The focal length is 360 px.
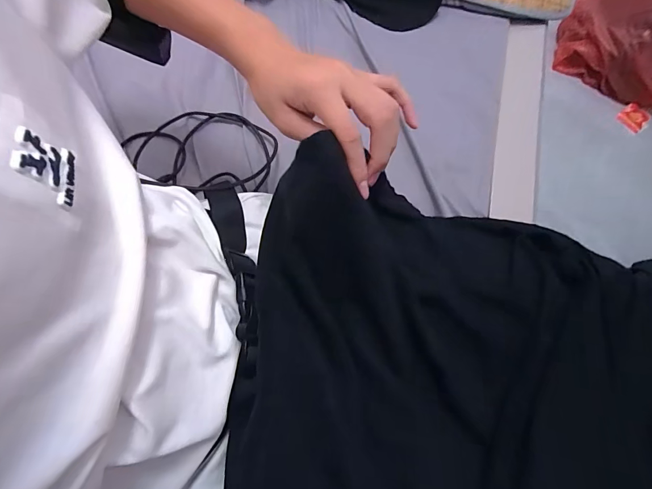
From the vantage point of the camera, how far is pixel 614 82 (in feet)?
3.515

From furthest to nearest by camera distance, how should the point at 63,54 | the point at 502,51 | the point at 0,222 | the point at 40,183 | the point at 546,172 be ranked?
the point at 546,172
the point at 502,51
the point at 63,54
the point at 40,183
the point at 0,222

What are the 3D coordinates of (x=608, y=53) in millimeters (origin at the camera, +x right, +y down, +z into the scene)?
(836, -566, 1022)

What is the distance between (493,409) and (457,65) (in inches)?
18.95

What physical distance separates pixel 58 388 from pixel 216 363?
0.106 meters

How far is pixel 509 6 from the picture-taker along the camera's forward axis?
0.536 m

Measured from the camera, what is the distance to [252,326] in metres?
0.309

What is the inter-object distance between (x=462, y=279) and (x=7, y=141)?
33.9 cm

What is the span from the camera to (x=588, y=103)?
107.3 cm

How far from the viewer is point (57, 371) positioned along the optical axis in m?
0.184

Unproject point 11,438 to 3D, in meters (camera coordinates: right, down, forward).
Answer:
(-0.141, 0.087, 0.166)

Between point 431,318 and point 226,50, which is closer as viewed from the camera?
point 226,50

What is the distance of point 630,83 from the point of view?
105.7cm

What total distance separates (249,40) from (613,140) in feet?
3.945

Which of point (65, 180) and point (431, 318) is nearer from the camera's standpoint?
point (65, 180)

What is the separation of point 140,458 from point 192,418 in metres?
0.036

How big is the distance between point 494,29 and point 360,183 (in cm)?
45.3

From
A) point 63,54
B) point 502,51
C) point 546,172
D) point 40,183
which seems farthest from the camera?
point 546,172

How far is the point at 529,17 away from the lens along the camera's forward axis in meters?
0.554

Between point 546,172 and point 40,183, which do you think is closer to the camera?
point 40,183

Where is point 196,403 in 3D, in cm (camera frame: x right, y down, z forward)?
(-9.2, 11.3, 26.0)

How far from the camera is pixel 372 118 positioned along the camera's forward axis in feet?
0.846

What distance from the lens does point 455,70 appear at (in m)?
0.545
